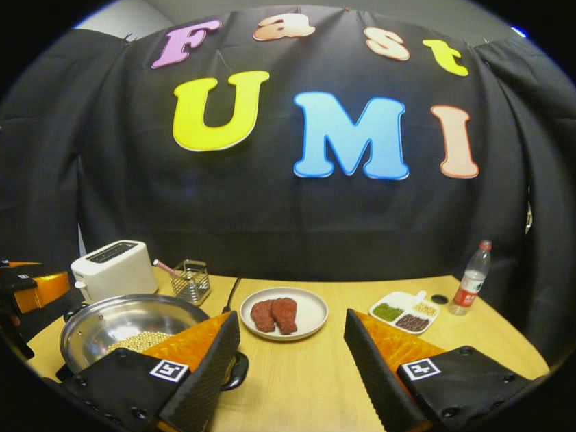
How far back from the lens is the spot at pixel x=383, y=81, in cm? Around 57cm.
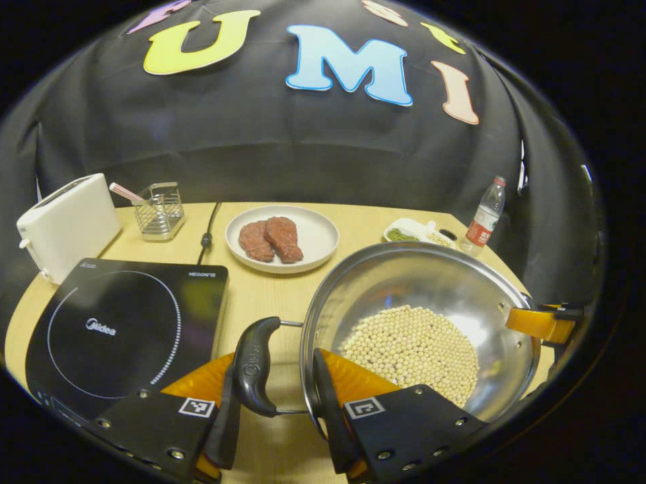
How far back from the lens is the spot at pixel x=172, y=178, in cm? Around 46cm.
